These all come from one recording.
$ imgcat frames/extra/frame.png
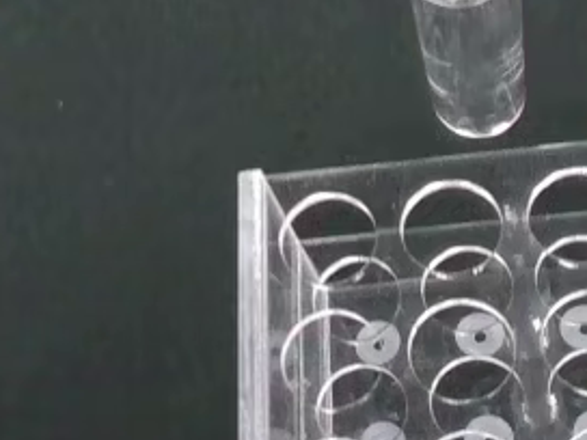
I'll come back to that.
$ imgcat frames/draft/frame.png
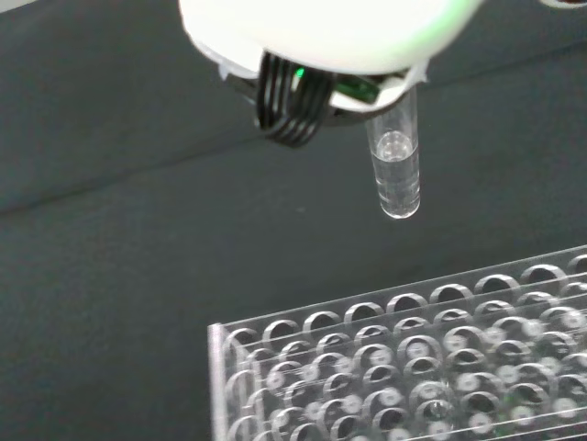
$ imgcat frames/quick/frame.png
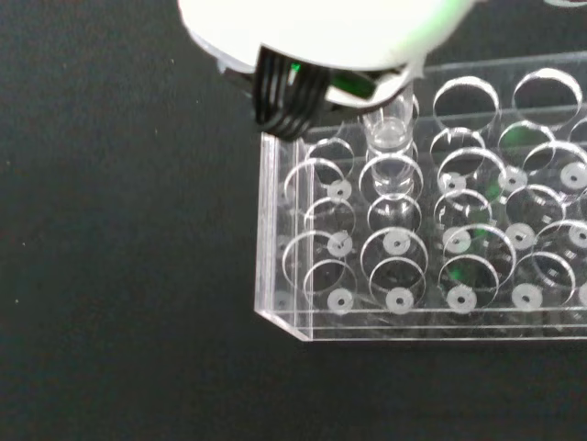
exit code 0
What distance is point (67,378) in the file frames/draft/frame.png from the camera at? Maybe 417 mm.
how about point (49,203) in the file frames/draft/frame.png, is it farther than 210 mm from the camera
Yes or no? Yes
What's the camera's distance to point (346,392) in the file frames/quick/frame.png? It's about 224 mm away.
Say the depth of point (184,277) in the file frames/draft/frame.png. About 436 mm from the camera.
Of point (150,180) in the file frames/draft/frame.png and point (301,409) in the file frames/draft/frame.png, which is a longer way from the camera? Point (150,180) in the file frames/draft/frame.png is the more distant one.
